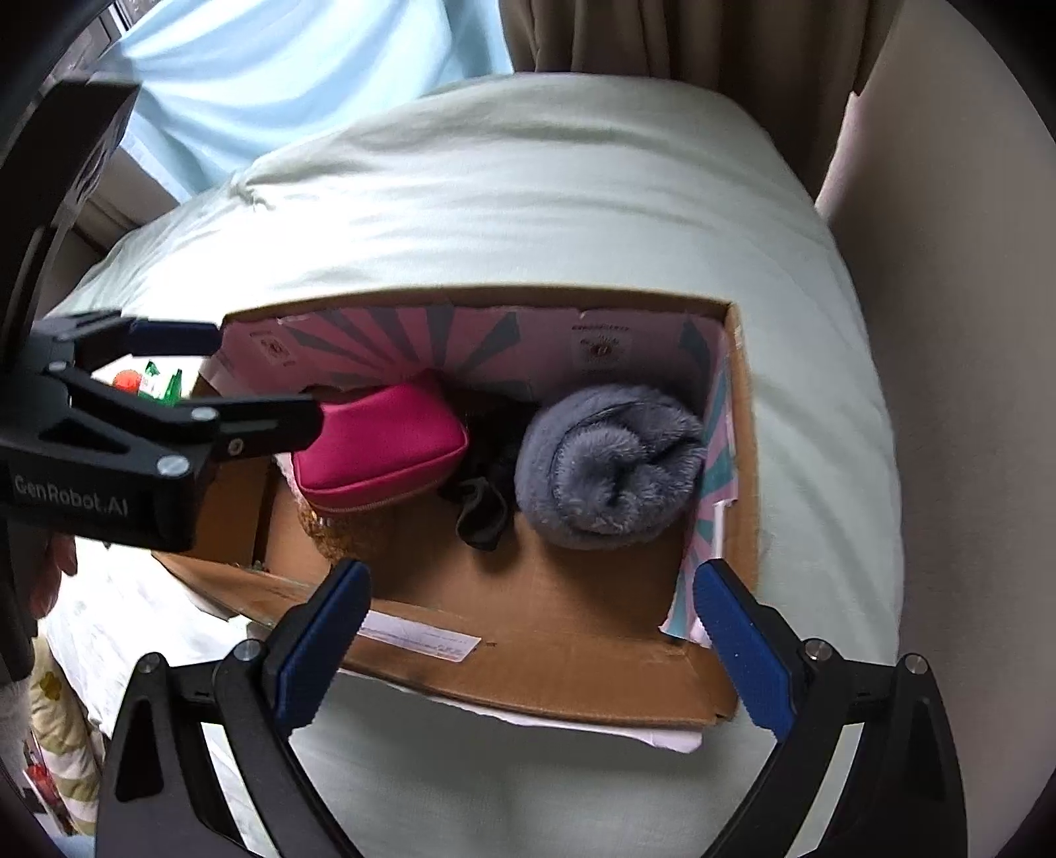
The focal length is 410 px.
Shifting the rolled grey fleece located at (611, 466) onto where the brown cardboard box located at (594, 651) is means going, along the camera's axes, 0.0 inches to the left, 3.3 inches down and 0.6 inches forward.
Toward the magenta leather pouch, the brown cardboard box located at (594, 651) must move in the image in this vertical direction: up.
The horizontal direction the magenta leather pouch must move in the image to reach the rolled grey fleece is right.
